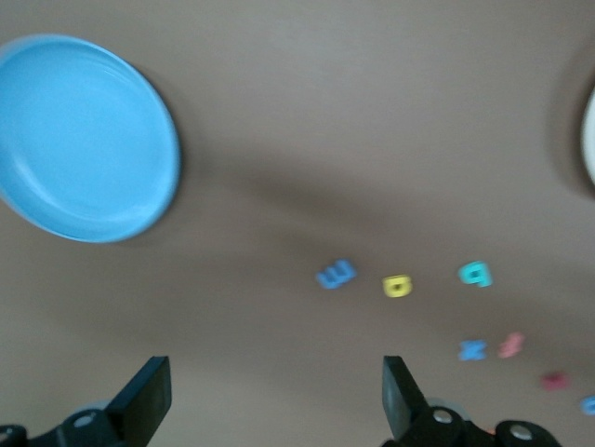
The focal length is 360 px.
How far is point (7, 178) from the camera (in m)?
0.37
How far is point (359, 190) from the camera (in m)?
0.39
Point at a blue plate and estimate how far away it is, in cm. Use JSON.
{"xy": [89, 151], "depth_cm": 37.3}
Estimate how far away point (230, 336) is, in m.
0.45
